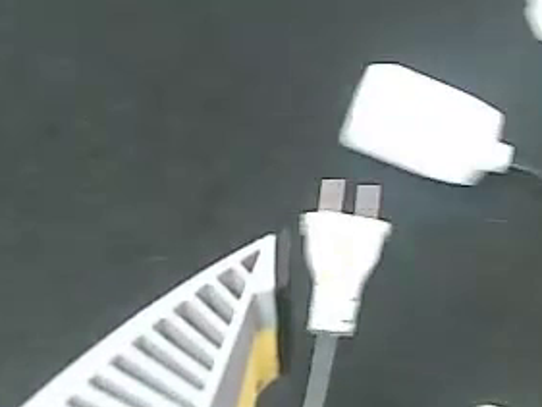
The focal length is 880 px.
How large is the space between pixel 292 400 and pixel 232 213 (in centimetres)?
6.4

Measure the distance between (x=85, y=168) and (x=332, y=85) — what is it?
97mm

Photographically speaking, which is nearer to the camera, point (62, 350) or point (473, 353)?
point (62, 350)

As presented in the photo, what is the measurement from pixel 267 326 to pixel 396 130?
0.205 metres

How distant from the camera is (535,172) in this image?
328 millimetres

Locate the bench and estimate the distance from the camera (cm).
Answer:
(26, 0), 32.2 cm

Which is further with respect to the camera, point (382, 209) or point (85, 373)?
point (382, 209)

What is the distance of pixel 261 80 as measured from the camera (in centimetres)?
32.6

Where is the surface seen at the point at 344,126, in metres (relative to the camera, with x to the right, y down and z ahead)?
(0.027, -0.028, 0.322)

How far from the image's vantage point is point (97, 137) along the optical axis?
300mm

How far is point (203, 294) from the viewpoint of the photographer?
11.3cm

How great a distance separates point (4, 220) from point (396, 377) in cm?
13.1

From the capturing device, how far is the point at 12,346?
0.263 m

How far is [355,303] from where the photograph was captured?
0.948 feet

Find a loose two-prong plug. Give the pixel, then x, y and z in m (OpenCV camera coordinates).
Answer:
(334, 267), at (0.021, 0.020, 0.287)

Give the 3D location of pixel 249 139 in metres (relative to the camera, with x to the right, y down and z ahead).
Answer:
(-0.008, -0.022, 0.311)

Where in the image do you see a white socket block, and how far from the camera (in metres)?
(423, 122), 0.311 metres

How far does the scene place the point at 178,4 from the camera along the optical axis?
33.6cm

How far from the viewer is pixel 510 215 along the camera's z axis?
318mm

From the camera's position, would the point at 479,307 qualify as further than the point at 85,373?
Yes
